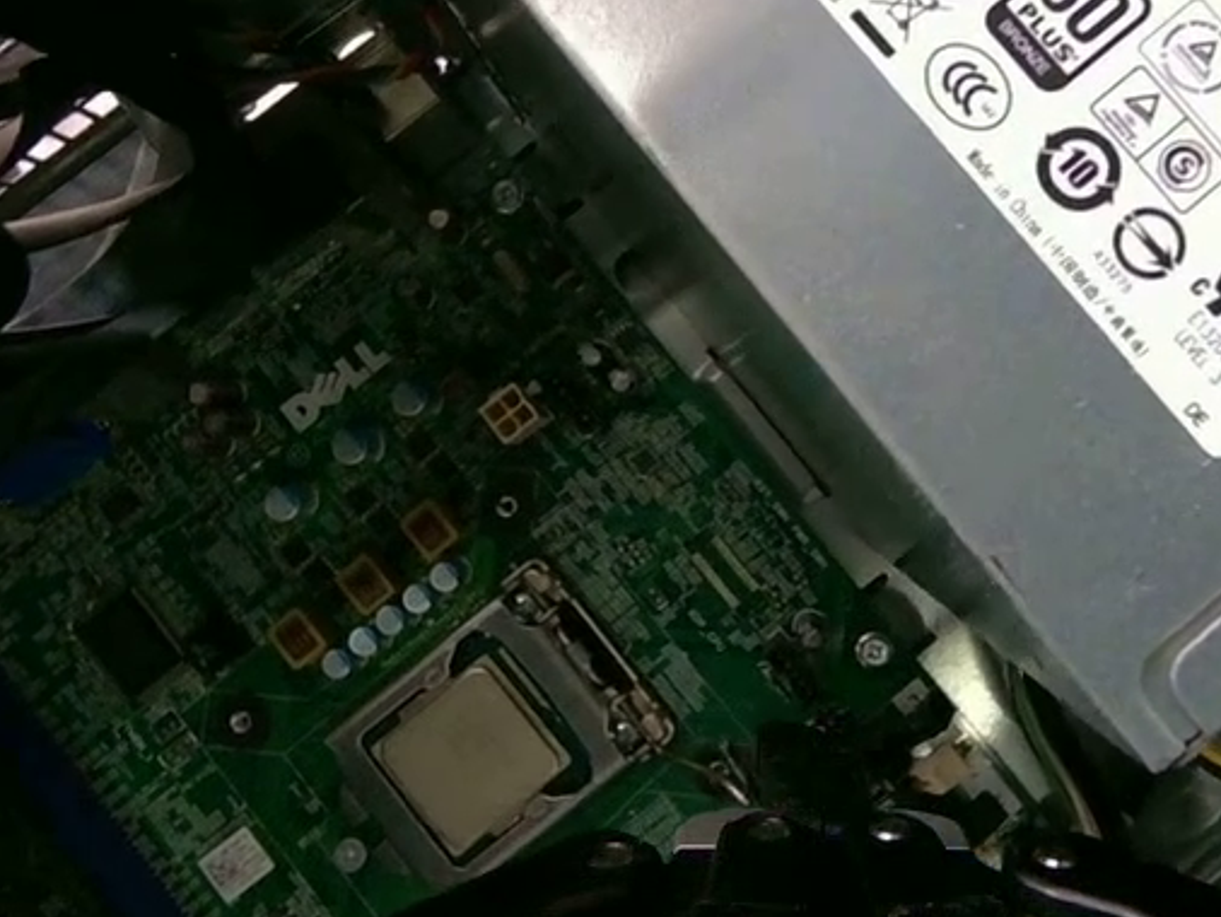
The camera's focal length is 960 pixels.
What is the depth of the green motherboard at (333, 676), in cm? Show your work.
Physical size ≈ 16.0 cm
Edges: (126, 836), (701, 392)
Size in the image = √((701 − 126)² + (836 − 392)²) = 726 px
Distance = focal length × physical size ÷ size in the image = 960 × 16.0 ÷ 726 = 21.2 cm
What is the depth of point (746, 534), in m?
0.216
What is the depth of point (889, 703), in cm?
21.3
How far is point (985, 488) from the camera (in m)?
0.076
